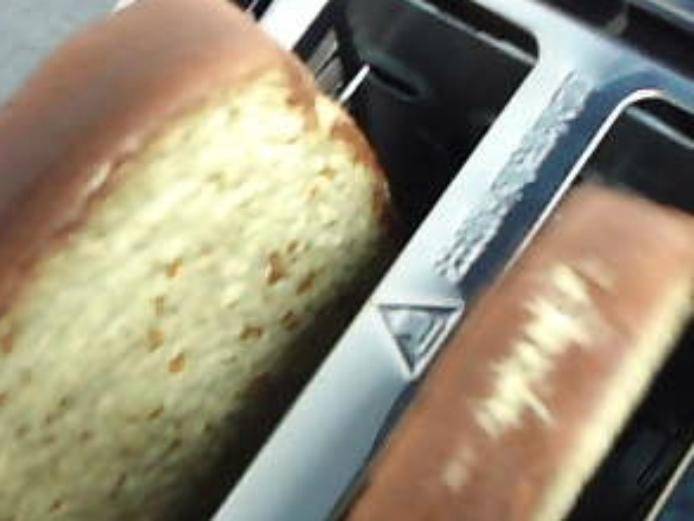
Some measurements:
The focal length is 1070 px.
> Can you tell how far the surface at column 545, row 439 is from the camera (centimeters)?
Maybe 11.9 cm.
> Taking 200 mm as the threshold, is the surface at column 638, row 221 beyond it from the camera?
no
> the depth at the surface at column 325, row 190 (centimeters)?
Estimated at 16.4 cm.
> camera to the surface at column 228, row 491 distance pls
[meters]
Around 0.173 m.
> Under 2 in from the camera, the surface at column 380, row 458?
no
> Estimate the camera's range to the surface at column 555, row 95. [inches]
That's 7.0 in.
